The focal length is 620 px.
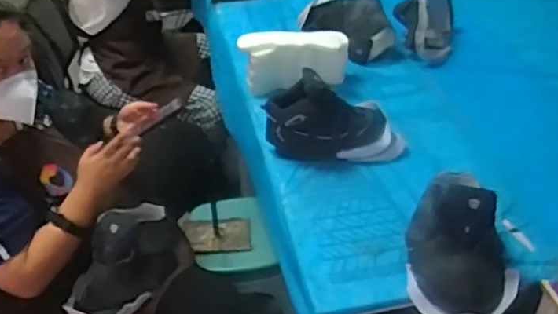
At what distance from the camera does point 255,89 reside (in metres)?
1.637

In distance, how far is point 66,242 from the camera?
1287mm

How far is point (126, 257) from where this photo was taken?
129.9 centimetres

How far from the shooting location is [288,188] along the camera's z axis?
4.414ft

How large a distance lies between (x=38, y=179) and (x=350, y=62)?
2.930 feet

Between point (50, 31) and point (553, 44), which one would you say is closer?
point (553, 44)

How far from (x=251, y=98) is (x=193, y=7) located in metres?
1.135

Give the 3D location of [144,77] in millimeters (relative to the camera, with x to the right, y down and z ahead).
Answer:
(-488, -289, 2242)

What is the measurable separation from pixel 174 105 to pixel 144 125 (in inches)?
3.74

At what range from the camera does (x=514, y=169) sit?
1.342 m

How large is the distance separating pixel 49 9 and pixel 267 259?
1.268m

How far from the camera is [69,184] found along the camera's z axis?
1358 millimetres

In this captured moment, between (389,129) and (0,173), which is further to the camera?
(389,129)

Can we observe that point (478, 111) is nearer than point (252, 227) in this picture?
Yes

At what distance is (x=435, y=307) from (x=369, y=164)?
0.383m

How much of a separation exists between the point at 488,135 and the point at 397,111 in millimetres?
228

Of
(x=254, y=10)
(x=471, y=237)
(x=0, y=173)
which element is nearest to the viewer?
(x=471, y=237)

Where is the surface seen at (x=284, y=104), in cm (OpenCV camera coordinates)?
(1.3, -11.3, 134.8)

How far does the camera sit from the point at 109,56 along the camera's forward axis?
2.199m

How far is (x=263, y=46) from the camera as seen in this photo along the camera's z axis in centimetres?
160.7

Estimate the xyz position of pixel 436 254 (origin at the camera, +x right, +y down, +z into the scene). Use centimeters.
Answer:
(27.9, 17.4, 111.1)

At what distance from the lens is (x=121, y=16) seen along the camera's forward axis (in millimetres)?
2170

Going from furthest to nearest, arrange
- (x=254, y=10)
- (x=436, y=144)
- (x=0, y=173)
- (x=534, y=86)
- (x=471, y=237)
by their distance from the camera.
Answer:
(x=254, y=10) → (x=534, y=86) → (x=436, y=144) → (x=0, y=173) → (x=471, y=237)
